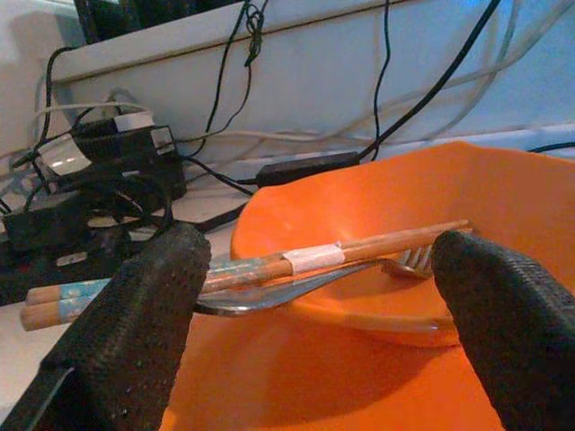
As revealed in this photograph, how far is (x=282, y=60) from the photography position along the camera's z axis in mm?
466

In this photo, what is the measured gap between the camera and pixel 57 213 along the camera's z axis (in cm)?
30.9

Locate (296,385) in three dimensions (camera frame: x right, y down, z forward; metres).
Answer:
(0.003, 0.077, 0.167)

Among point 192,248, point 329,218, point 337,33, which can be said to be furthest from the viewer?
point 337,33

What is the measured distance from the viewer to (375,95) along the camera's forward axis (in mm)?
439

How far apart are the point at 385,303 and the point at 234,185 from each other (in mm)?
350

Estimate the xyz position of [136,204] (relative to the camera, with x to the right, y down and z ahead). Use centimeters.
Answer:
(-18.3, -1.7, 42.9)

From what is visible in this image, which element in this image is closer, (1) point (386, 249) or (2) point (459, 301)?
(2) point (459, 301)

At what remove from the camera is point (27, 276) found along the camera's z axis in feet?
1.022

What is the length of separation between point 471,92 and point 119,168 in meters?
0.452

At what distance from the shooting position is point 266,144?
0.521 metres

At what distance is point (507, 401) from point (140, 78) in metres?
0.609

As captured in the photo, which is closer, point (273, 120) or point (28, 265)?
point (28, 265)

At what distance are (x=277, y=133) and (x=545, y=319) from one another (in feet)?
1.562

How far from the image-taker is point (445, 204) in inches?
9.68

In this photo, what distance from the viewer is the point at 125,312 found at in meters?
0.063

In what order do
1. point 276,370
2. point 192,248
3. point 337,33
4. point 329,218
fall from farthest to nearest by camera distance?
1. point 337,33
2. point 329,218
3. point 276,370
4. point 192,248

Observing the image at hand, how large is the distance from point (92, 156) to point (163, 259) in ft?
1.566

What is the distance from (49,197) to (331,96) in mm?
338

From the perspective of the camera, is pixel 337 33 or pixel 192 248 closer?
pixel 192 248

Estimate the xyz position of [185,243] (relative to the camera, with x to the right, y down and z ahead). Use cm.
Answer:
(-2.6, 0.6, 9.1)

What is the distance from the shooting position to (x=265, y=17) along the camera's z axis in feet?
1.454

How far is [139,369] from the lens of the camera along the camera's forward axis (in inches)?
2.49
